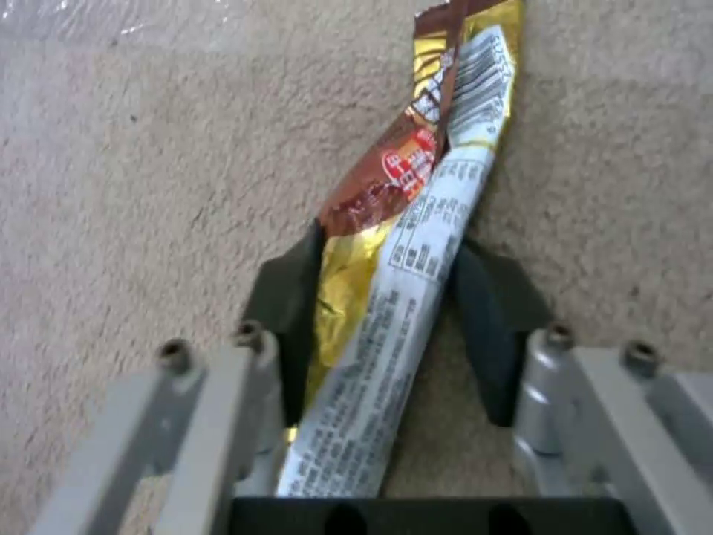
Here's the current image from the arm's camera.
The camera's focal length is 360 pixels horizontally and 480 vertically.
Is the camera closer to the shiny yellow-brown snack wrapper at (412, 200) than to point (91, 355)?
Yes
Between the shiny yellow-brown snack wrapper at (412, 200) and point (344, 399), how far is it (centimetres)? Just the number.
5.0
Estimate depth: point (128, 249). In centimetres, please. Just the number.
16.9
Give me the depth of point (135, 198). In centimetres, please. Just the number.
17.4
